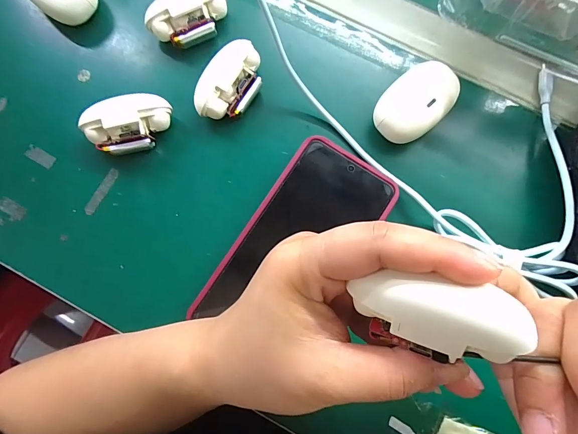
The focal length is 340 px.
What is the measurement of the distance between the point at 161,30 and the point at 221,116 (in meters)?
0.083

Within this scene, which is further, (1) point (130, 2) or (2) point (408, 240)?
(1) point (130, 2)

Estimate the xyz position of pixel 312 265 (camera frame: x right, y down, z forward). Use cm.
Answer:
(0.9, 1.9, 13.4)

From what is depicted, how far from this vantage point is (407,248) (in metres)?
0.123

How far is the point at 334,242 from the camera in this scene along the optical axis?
0.131 m

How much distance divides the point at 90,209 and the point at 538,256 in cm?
32.4

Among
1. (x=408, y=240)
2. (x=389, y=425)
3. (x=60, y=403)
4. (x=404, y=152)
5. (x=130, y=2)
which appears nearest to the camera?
(x=408, y=240)

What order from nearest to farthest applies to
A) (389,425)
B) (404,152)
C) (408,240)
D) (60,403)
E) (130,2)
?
(408,240) < (60,403) < (389,425) < (404,152) < (130,2)

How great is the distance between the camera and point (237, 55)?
0.842 ft

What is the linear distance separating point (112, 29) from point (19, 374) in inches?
10.72

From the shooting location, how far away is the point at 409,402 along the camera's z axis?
0.243 m

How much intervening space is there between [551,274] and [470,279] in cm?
17.4

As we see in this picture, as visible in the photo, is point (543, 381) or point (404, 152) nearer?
point (543, 381)

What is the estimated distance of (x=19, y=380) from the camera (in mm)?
225

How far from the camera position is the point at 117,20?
11.55 inches

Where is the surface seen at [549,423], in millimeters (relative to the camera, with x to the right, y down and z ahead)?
(95, 76, 126)

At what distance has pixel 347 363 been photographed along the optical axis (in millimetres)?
138

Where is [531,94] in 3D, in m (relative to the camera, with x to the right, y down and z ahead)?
(0.193, -0.097, 0.274)

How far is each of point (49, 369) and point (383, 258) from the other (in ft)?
0.742

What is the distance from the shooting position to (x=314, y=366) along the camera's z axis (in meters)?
0.138

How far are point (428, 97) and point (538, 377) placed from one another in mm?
188

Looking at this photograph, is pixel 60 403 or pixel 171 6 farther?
pixel 171 6

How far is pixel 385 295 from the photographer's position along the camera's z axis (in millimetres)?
130
